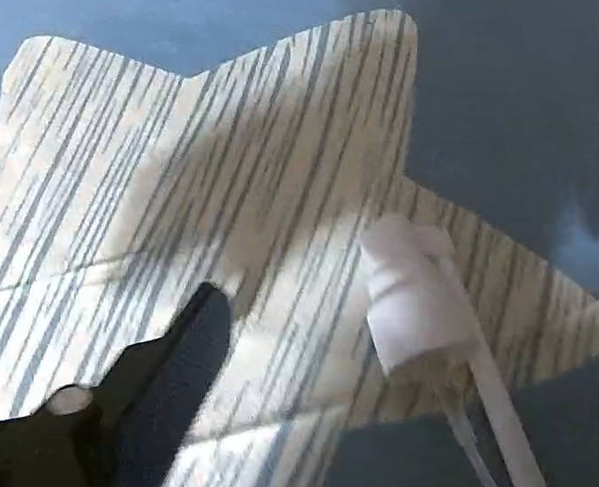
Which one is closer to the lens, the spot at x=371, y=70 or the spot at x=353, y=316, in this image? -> The spot at x=353, y=316.
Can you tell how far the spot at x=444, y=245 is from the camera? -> Approximately 14.1 centimetres.
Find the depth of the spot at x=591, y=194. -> Approximately 15.0 centimetres.
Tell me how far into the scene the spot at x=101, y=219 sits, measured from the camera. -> Approximately 15.0 centimetres.
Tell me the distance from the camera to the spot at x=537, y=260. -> Approximately 14.2 centimetres.
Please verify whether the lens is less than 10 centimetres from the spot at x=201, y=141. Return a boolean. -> False
